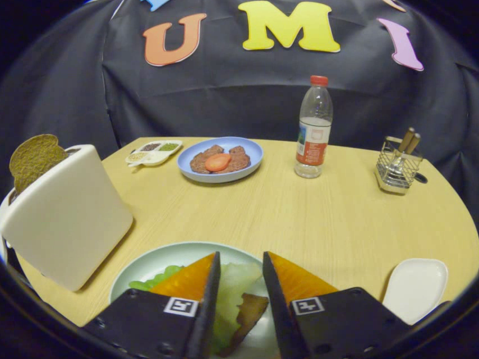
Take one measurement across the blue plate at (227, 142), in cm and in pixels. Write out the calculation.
Physical span ≈ 21.7 cm
Opposite edges: (178, 166), (263, 154)
Span in pixels = √((263 - 178)² + (166 - 154)²) = 86 px
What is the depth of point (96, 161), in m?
0.19
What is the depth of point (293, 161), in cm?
45.9
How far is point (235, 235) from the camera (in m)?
0.25
